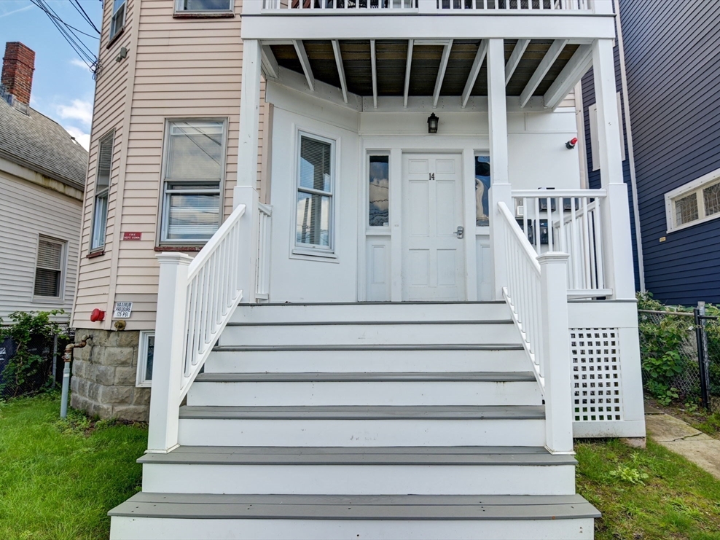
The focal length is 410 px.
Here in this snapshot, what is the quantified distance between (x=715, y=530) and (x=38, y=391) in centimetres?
765

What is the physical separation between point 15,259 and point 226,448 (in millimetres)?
7138

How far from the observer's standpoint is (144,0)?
5006mm

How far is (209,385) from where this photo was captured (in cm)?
264

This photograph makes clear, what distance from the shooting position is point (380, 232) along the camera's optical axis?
476 cm

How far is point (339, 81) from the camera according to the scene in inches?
177

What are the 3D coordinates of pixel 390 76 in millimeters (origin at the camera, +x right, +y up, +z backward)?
(325, 2070, -4390)

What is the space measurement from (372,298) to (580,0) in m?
3.53

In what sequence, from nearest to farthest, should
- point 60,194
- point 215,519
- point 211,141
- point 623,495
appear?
point 215,519, point 623,495, point 211,141, point 60,194

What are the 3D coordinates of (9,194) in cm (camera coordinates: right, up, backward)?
(-600, 130, -704)

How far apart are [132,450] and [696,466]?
425cm

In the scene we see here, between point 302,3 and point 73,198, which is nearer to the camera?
point 302,3

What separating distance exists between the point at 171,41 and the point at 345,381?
15.3 feet

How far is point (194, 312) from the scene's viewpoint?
2.57m

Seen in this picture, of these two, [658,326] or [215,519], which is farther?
[658,326]

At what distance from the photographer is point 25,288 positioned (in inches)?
282

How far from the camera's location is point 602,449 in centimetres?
311

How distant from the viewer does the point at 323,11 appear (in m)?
3.58

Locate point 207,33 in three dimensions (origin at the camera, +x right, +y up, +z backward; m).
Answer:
(-1.81, 2.81, -4.86)

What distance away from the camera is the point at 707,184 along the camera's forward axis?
644cm

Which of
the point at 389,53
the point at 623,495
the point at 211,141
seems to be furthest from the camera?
the point at 211,141

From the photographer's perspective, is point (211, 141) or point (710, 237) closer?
point (211, 141)

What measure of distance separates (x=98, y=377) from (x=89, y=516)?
8.71ft
